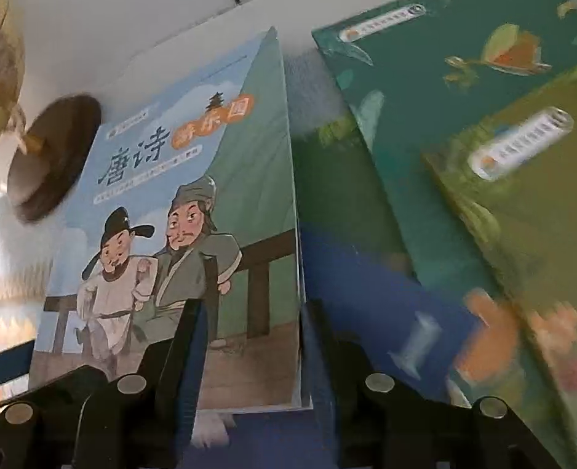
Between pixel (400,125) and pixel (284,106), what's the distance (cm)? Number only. 5.6
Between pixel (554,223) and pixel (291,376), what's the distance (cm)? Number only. 11.0
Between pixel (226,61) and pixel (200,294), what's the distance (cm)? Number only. 15.0
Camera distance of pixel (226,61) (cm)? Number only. 22.0
